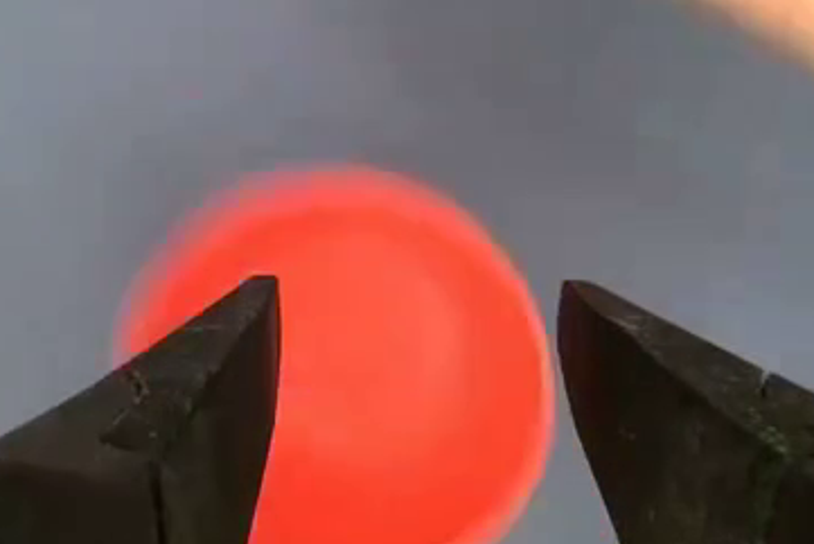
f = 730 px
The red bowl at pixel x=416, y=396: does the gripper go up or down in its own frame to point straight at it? Down.
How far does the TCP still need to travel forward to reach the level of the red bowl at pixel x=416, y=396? 170 millimetres.
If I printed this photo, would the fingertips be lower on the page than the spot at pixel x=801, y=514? No.
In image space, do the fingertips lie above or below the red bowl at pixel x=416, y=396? Above.
